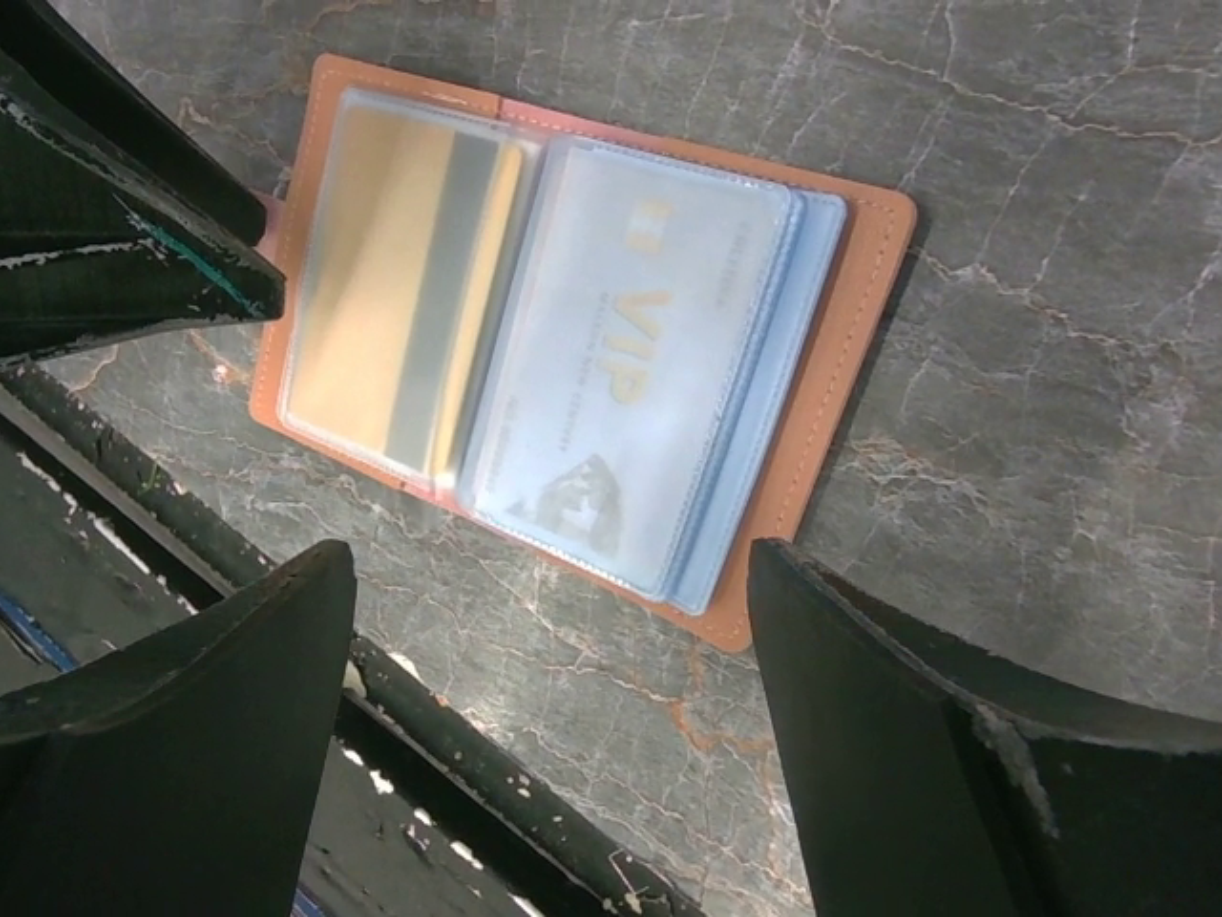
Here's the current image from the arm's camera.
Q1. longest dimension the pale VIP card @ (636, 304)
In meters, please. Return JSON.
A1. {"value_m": 0.093}

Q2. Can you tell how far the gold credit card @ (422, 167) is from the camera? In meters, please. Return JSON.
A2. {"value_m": 0.208}

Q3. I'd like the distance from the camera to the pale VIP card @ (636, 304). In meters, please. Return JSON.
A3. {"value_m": 0.184}

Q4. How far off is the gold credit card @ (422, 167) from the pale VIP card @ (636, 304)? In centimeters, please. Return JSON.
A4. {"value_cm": 6.9}

